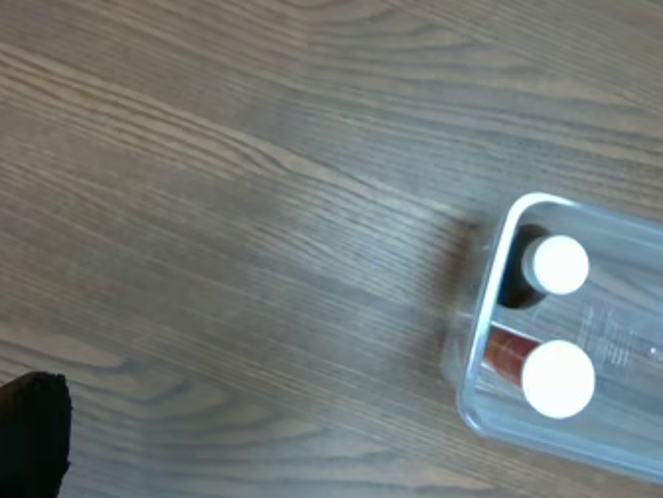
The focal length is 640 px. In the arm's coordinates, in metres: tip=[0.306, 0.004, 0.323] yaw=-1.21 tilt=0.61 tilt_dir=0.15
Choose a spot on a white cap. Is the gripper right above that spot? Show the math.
White cap: pixel (557, 376)
Spot straight below the gripper: (298, 302)
Error right in the image ≈ 0.114 m
Error up in the image ≈ -0.027 m
Image right, in the arm's axes = (cos(yaw), sin(yaw)) = (cos(-1.21), sin(-1.21)) = (0.353, -0.936)
Image up, in the arm's axes = (-sin(yaw), cos(yaw)) = (0.936, 0.353)
Move = error right × image right + error up × image up = 0.114 × (0.353, -0.936) + (-0.027) × (0.936, 0.353) = (0.015, -0.116) m
Target = tip + move = (0.306, 0.004) + (0.015, -0.116) = (0.321, -0.112) m
Length of the move = √(0.015² + (-0.116)²) = 0.117 m
Lined up (within 0.02 m)? 0.117 ≥ 0.02, so no
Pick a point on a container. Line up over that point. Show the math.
Container: pixel (644, 317)
Spot straight below the gripper: (298, 302)
Error right in the image ≈ 0.240 m
Error up in the image ≈ -0.012 m
Image right, in the arm's axes = (cos(yaw), sin(yaw)) = (cos(-1.21), sin(-1.21)) = (0.353, -0.936)
Image up, in the arm's axes = (-sin(yaw), cos(yaw)) = (0.936, 0.353)
Move = error right × image right + error up × image up = 0.240 × (0.353, -0.936) + (-0.012) × (0.936, 0.353) = (0.073, -0.229) m
Target = tip + move = (0.306, 0.004) + (0.073, -0.229) = (0.379, -0.225) m
Length of the move = √(0.073² + (-0.229)²) = 0.240 m
Lined up before moving (within 0.02 m)? 0.240 ≥ 0.02, so no
